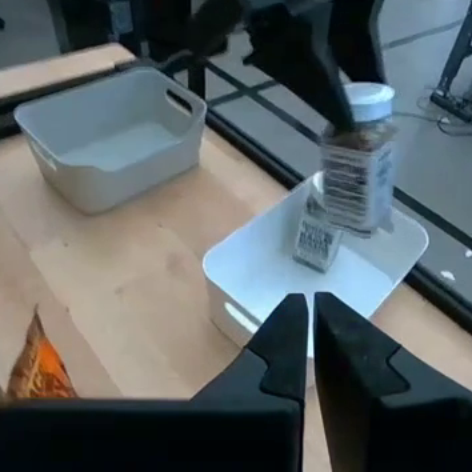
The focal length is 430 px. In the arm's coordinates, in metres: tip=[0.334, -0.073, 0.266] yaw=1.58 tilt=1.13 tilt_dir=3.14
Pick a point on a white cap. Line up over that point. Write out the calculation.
White cap: pixel (368, 96)
Where the gripper would land: below the picture
Gap right in the picture ≈ 0.057 m
Gap up in the picture ≈ 0.196 m
Picture right, in the arm's axes = (cos(yaw), sin(yaw)) = (cos(1.58), sin(1.58)) = (-0.009, 1.000)
Picture up, in the arm's axes = (-sin(yaw), cos(yaw)) = (-1.000, -0.009)
Move = gap right × picture right + gap up × picture up = 0.057 × (-0.009, 1.000) + 0.196 × (-1.000, -0.009) = (-0.197, 0.055) m
New position = tip + move = (0.334, -0.073) + (-0.197, 0.055) = (0.137, -0.018) m
Length of the move = √((-0.197)² + 0.055²) = 0.205 m
Lined up already (within 0.02 m)? 0.205 ≥ 0.02, so no
